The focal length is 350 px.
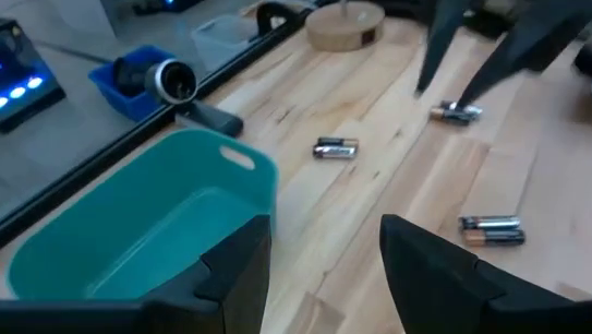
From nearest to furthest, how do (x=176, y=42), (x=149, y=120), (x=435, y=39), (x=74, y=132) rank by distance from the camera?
(x=435, y=39)
(x=149, y=120)
(x=74, y=132)
(x=176, y=42)

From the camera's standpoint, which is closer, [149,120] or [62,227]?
[62,227]

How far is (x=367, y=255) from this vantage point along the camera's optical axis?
0.325m

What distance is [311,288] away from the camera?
0.308 meters

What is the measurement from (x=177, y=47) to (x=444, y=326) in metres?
3.126

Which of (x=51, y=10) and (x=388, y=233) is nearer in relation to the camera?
(x=388, y=233)

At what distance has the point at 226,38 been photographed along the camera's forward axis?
2.433m

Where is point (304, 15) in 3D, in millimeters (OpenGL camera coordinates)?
(17, 298, -702)

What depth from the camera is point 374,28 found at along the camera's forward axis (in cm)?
60.6

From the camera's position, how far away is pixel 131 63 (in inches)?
92.10

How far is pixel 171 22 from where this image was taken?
326.9cm

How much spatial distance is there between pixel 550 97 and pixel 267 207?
401 mm

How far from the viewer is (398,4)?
27.09 inches

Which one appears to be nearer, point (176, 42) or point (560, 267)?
point (560, 267)

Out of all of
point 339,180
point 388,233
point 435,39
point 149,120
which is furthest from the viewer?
point 149,120

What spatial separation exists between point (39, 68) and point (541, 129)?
300.8 centimetres

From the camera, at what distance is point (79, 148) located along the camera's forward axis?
6.703ft

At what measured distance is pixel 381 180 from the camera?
1.286 ft

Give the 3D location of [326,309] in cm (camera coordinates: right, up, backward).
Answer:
(2.6, -11.9, -29.4)

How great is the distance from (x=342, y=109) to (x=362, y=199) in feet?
0.541

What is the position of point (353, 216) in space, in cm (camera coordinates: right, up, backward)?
(5.9, -5.1, -36.0)

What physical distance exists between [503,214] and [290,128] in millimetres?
267

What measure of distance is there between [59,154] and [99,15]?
185.5cm
